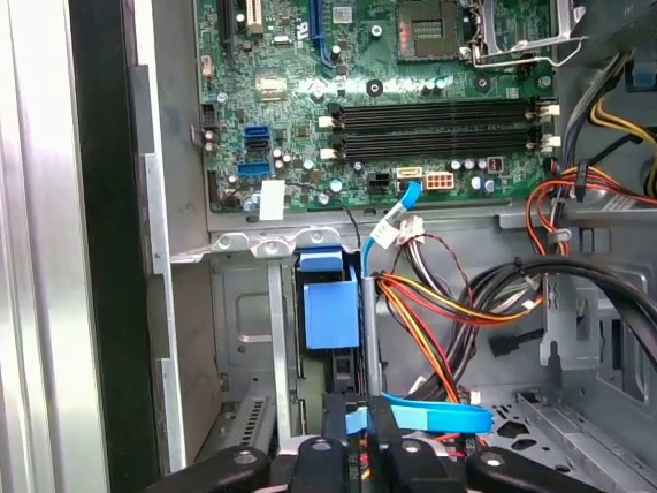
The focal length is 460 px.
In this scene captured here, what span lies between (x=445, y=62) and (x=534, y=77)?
2.49 inches

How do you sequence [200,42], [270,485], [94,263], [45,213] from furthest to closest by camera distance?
[45,213], [200,42], [94,263], [270,485]

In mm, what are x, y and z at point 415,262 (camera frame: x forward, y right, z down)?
(308, 59, 10)

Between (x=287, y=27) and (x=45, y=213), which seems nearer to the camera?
(x=287, y=27)

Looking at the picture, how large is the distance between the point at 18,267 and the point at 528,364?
38.8 centimetres

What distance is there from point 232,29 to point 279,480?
29.1 centimetres

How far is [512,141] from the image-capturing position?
1.018 feet

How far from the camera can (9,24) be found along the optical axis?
324mm

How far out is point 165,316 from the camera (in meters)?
0.171

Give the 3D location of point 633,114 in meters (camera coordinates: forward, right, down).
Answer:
(0.325, 0.221, -0.096)

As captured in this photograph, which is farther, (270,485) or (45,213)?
(45,213)

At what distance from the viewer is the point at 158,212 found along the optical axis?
0.550 feet

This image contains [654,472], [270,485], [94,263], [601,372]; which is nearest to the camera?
[270,485]

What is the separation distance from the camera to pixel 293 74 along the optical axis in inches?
12.25

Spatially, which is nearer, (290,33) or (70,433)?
(290,33)

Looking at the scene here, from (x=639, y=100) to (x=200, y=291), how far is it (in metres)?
0.339

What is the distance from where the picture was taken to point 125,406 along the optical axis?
16.5 cm

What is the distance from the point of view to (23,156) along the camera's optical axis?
0.330 m

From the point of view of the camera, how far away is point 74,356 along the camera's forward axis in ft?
1.115

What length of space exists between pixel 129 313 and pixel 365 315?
0.092 metres

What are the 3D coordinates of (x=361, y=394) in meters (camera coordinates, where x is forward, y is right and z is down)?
(0.186, 0.014, 0.060)

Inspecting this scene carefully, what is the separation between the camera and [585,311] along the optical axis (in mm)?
282

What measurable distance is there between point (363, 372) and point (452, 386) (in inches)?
3.79
